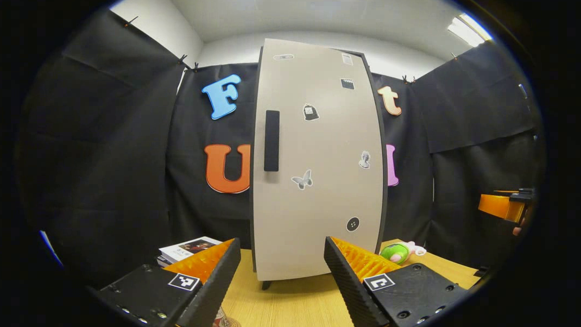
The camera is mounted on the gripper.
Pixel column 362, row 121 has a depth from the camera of 43 centimetres.
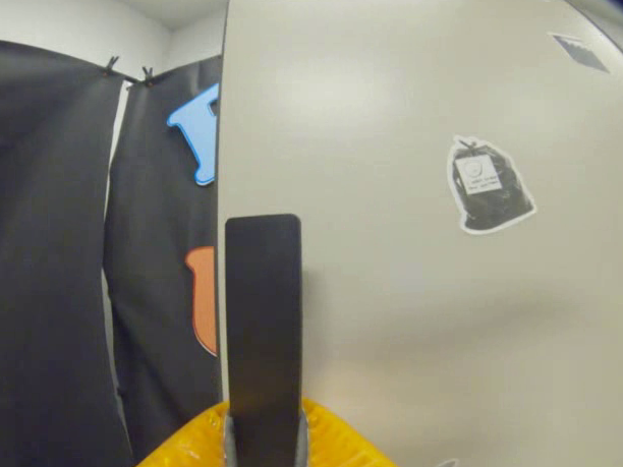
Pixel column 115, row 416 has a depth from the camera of 69 centimetres.
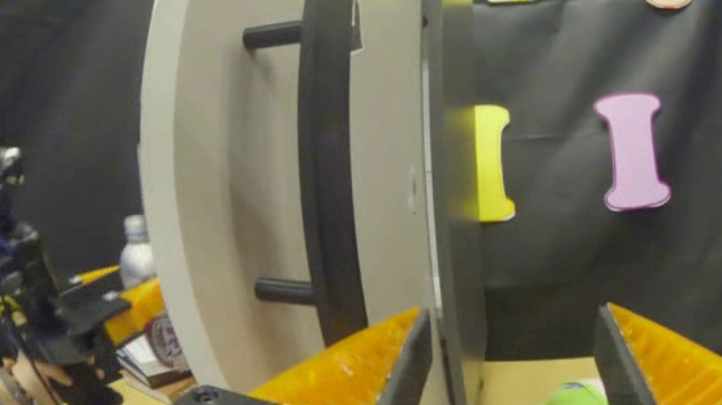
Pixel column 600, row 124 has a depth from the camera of 66 centimetres.
